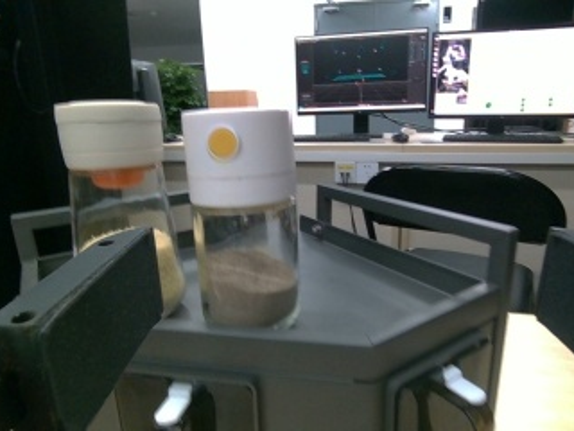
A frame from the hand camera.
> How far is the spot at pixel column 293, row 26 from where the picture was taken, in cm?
Roughly 387.0cm from the viewpoint.
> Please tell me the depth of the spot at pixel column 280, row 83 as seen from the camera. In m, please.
That's 4.047m.
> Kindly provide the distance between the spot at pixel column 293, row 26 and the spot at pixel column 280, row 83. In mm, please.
I get 561mm.
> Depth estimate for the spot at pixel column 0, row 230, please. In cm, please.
142.8cm from the camera.
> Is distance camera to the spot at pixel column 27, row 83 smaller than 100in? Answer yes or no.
yes
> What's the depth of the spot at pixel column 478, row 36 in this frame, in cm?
Roughly 155.1cm.
